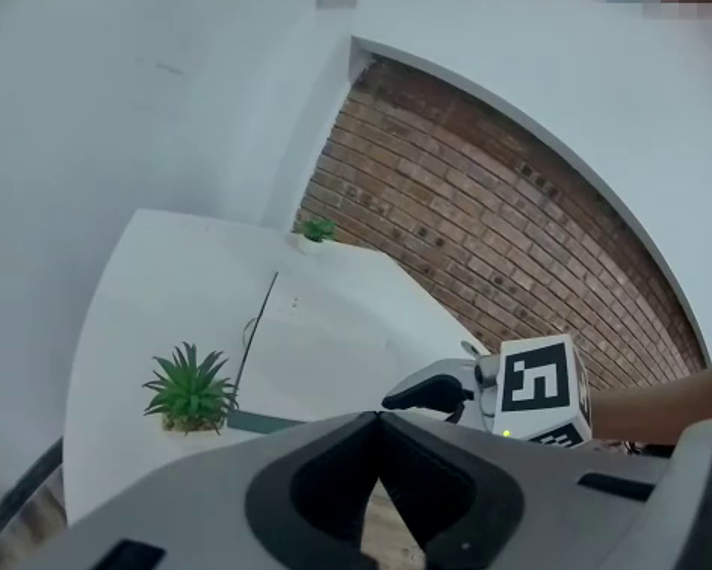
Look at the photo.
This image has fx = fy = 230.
**Estimate the camera's range to the spot at (510, 319).
(A) 180.2 centimeters
(B) 85.7 centimeters**
B

**What depth does the camera see the spot at (238, 162) at?
(A) 40.4 centimeters
(B) 71.8 centimeters
(C) 127.6 centimeters**
B

**Compute the depth of the spot at (440, 161) in camera coordinates.
(A) 75.3 centimeters
(B) 53.4 centimeters
(C) 37.9 centimeters**
A

**Could you check which is nearer to the camera, the spot at (197, 331) or the spot at (189, 410)?
(A) the spot at (189, 410)
(B) the spot at (197, 331)**
A

**how far is it the spot at (238, 162) to the spot at (248, 213)
(A) 10.7 centimeters
(B) 18.6 centimeters**
B

**distance from camera to the spot at (260, 117)?
(A) 33.9 centimeters
(B) 17.1 centimeters
(C) 67.0 centimeters**
C

**Say how far the spot at (197, 331) is from the spot at (260, 117).
(A) 76.0 centimeters
(B) 49.8 centimeters
(C) 32.7 centimeters
(D) 21.4 centimeters**
A

**what depth is the spot at (248, 213) at
(A) 80.7 centimeters
(B) 113.3 centimeters
(C) 57.5 centimeters**
A

